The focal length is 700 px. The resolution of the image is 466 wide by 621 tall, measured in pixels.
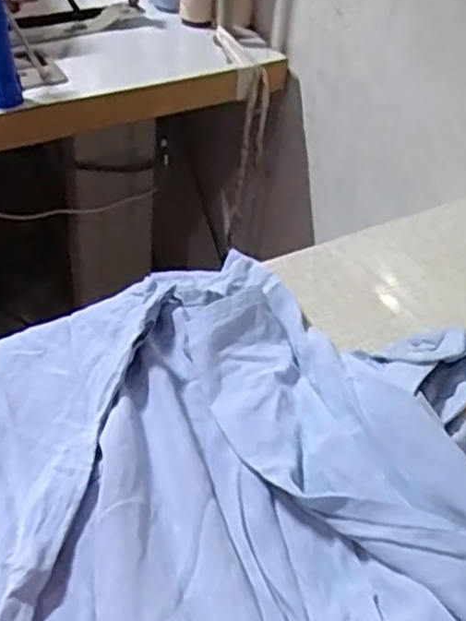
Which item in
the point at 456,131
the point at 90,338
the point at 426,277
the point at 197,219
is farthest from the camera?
the point at 197,219

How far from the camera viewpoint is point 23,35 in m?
0.811

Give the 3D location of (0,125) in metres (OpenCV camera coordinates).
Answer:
(-0.224, -0.177, 0.684)

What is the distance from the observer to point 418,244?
1.918ft

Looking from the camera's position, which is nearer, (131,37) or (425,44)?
(425,44)

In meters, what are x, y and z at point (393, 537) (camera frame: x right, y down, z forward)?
(0.080, 0.113, 0.343)

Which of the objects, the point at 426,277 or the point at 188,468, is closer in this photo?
the point at 188,468

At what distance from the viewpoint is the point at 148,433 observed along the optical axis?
41.6 cm

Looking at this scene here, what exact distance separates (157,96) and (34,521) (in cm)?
53.4

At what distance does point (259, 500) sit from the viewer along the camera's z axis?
38.6cm

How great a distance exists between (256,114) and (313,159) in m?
0.087

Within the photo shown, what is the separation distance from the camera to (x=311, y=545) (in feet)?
1.203

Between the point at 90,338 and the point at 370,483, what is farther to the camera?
the point at 90,338

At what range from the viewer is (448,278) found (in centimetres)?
55.9

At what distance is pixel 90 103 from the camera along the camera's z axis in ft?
2.389

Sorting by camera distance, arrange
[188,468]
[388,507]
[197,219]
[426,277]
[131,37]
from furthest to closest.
1. [197,219]
2. [131,37]
3. [426,277]
4. [188,468]
5. [388,507]

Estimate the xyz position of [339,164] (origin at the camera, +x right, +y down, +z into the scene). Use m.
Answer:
(0.121, -0.165, 0.823)

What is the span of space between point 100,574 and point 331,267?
0.306 metres

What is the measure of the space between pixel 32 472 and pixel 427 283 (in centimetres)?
33.0

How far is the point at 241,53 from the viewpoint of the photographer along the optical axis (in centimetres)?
82.7

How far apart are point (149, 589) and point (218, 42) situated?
0.662m

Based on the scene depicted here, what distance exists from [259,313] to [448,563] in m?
0.200

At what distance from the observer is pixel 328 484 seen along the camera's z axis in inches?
14.93
